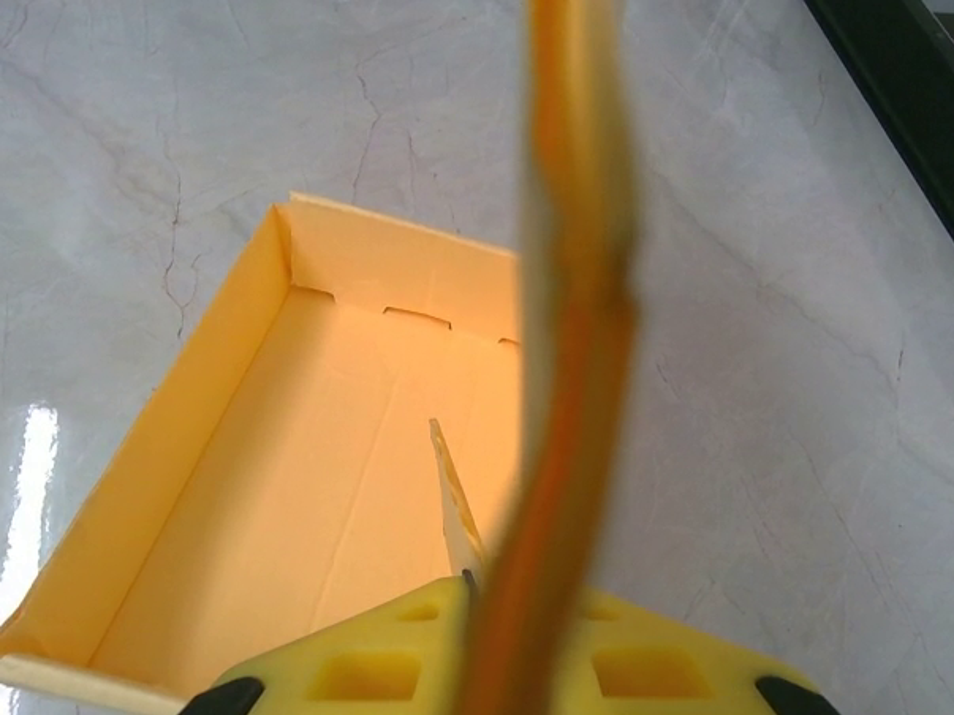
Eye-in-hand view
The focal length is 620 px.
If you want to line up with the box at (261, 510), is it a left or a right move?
left
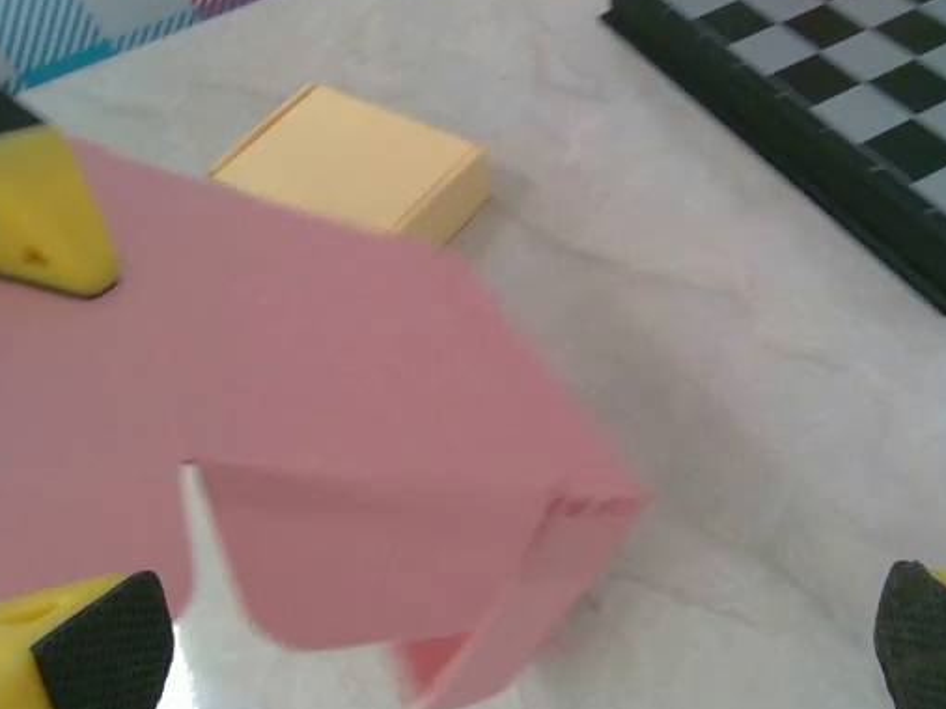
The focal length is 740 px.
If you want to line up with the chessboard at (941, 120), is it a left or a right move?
right
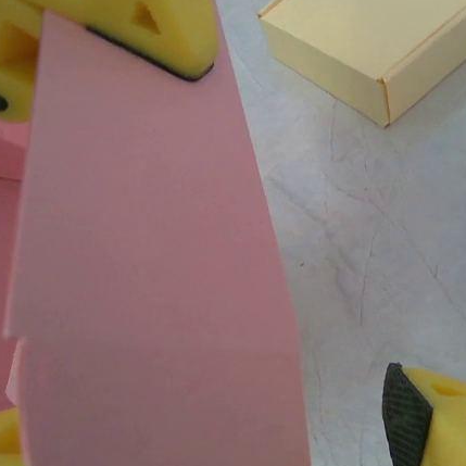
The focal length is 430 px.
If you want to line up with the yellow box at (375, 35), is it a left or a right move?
right
